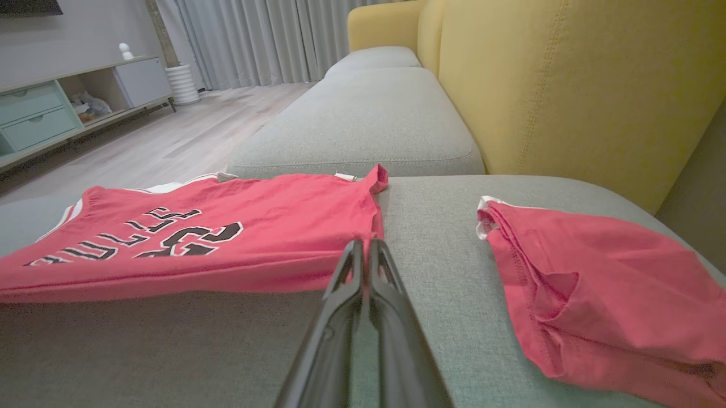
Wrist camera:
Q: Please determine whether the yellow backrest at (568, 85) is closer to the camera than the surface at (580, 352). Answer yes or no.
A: no
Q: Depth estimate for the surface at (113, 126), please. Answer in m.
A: 2.435 metres
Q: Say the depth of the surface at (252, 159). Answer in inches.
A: 22.7 inches
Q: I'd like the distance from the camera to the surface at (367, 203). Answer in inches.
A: 10.7 inches
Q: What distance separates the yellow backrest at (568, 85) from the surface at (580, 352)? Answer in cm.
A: 40.4 centimetres
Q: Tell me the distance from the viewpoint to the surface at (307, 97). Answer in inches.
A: 35.9 inches
